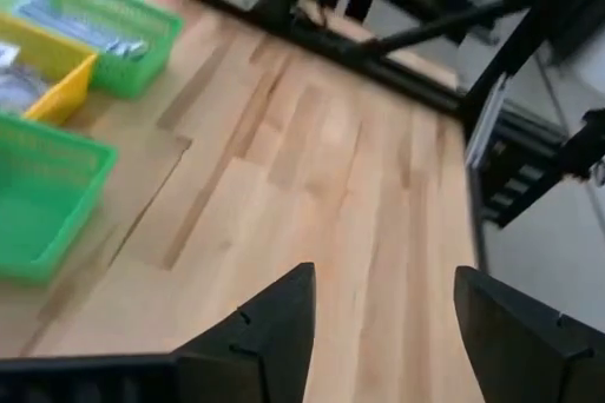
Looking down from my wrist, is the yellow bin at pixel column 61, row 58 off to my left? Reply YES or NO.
YES.
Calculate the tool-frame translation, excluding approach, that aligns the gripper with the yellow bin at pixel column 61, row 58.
It's 29 centimeters left and 7 centimeters up.
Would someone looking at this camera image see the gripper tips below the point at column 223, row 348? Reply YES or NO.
NO.
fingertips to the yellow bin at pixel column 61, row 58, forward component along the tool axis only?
Roughly 29 centimeters ahead of the tips.
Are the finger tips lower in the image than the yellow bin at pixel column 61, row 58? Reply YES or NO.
YES.
